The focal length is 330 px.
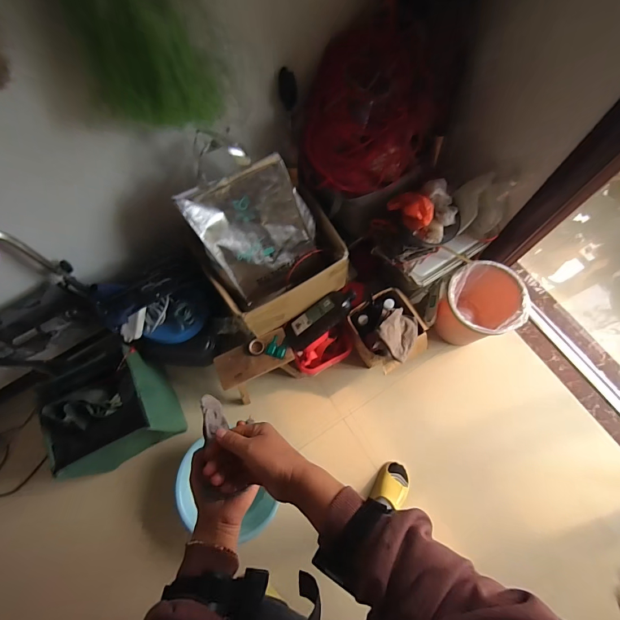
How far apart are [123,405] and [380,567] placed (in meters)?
0.974

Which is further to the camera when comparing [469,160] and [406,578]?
[469,160]

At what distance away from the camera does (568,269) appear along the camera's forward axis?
89.44 inches

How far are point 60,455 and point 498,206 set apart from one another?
1.541 m

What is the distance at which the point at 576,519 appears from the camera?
1.077 m

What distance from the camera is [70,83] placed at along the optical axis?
67.1cm

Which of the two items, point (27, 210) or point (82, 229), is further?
point (82, 229)

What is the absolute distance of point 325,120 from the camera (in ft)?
2.999

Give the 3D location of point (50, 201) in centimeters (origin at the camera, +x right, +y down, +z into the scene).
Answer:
(-68.5, -28.6, 88.4)

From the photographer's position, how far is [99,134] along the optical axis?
768mm

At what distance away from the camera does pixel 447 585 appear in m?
0.279

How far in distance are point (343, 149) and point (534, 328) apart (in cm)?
99.0

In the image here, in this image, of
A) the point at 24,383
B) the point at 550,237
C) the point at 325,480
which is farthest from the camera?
the point at 550,237

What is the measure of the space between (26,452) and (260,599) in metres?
1.357

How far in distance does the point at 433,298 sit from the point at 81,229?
1.127 m

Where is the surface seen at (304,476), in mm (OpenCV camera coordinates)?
(-6, 186, 373)

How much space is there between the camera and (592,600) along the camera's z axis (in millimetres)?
998

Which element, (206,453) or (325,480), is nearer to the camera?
(325,480)

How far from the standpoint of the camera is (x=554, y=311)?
4.203 ft

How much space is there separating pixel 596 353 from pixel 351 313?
903mm

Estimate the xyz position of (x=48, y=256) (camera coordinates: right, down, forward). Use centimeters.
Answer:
(-70.6, -14.4, 90.3)

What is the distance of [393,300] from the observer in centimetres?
112.4

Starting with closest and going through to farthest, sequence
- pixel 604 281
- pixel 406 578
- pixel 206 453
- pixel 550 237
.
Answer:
pixel 406 578 < pixel 206 453 < pixel 604 281 < pixel 550 237
